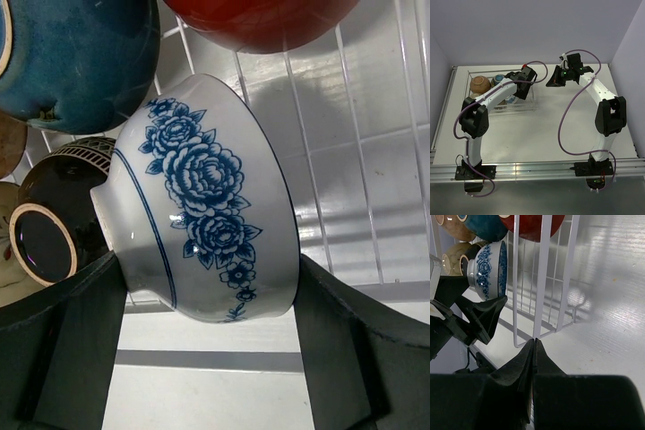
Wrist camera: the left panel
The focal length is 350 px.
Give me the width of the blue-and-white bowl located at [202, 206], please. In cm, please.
6.7 cm
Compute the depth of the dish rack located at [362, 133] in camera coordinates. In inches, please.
8.5 in
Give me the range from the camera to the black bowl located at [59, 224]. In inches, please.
7.5 in
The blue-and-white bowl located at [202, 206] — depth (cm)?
11.8 cm
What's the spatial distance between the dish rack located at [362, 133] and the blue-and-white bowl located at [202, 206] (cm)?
14.2 cm
